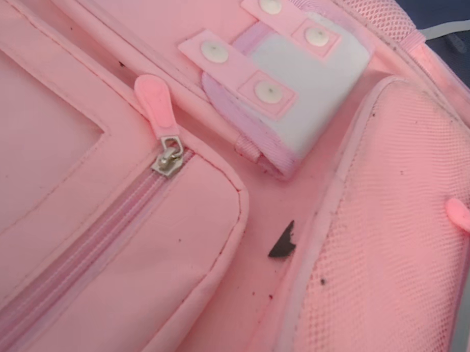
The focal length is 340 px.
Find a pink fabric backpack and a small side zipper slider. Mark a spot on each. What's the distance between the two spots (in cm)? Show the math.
Pink fabric backpack: pixel (47, 277), depth: about 12.2 cm
Small side zipper slider: pixel (152, 91), depth: about 16.8 cm
Offset in the image plane: about 7.5 cm
Depth offset = 16.8 - 12.2 = 4.6 cm
Straight-line distance = sqrt(offset in the image plane^2 + depth offset^2) = sqrt(7.5^2 + 4.6^2) = 8.8 cm
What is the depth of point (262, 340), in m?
0.10
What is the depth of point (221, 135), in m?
0.18
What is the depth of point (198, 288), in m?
0.14
